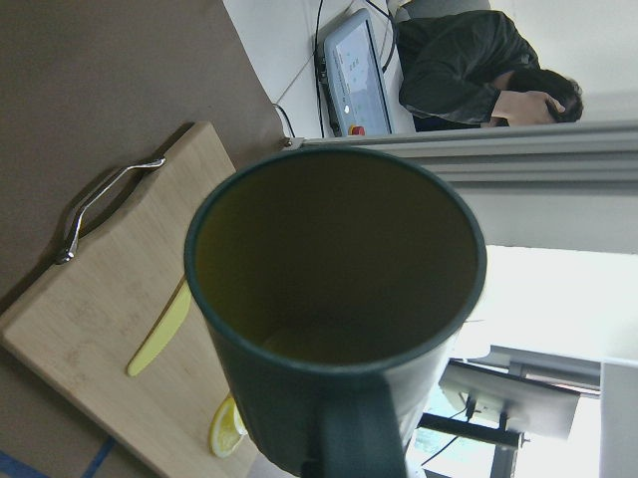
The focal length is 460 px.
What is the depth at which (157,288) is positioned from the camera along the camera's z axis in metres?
0.382

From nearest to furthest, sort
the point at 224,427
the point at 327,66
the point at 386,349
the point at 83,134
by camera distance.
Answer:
the point at 386,349, the point at 83,134, the point at 224,427, the point at 327,66

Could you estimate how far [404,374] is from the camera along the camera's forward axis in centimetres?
9.9

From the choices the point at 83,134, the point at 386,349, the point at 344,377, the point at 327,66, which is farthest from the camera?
the point at 327,66

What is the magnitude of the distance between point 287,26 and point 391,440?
0.756m

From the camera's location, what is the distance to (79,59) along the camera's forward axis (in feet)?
1.074

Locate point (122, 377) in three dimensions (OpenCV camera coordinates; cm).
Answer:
(-15.2, 10.5, 35.7)

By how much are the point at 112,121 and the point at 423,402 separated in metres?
0.325

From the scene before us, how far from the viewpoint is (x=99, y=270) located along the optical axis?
1.097 feet

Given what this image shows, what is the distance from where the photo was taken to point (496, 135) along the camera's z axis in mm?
437

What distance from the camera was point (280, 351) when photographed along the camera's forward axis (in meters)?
0.183

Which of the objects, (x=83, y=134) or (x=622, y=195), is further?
(x=622, y=195)

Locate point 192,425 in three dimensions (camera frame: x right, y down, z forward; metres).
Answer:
(-0.117, 0.171, 0.430)

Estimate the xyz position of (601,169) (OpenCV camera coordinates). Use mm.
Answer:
(242, -62, 396)

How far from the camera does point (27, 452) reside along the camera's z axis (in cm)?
31.2

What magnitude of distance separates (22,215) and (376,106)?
803mm

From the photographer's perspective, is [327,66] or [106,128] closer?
[106,128]

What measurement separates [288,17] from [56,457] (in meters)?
0.670

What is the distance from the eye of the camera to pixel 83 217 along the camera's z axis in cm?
33.4

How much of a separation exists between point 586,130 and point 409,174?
340mm

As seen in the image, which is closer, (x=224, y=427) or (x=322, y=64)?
(x=224, y=427)

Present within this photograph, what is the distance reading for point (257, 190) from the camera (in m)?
0.143

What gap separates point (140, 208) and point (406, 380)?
311 mm
